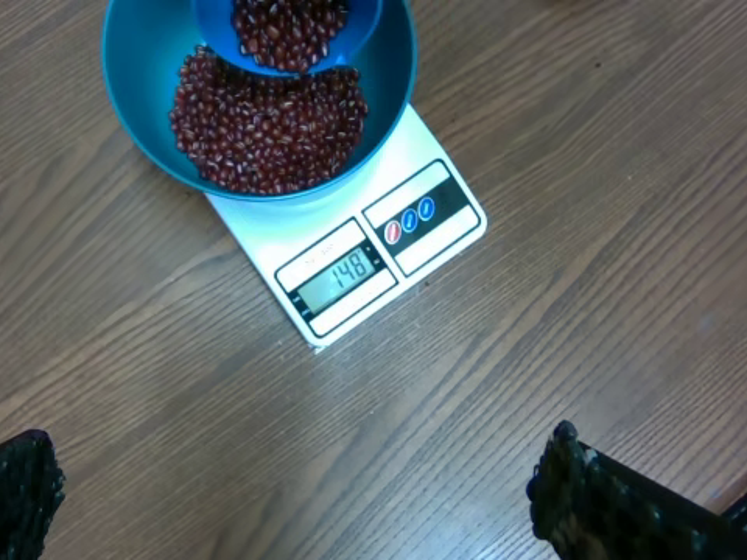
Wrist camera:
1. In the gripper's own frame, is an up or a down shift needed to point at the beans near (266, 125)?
Up
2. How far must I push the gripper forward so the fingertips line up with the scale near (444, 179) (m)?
Approx. 0.276 m
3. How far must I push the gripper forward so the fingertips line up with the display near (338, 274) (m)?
Approx. 0.242 m
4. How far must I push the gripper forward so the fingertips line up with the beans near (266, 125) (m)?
Approx. 0.244 m
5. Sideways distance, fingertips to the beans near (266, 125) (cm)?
Left 2.4 cm
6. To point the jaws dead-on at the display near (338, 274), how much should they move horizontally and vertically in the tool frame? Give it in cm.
Right 2.1 cm, down 7.6 cm
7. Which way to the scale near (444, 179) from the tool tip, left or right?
Right
